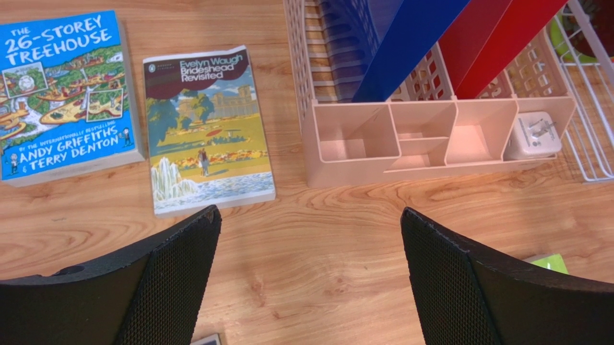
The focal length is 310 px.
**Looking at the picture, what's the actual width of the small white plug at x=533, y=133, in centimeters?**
6.1cm

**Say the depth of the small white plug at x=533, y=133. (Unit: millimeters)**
378mm

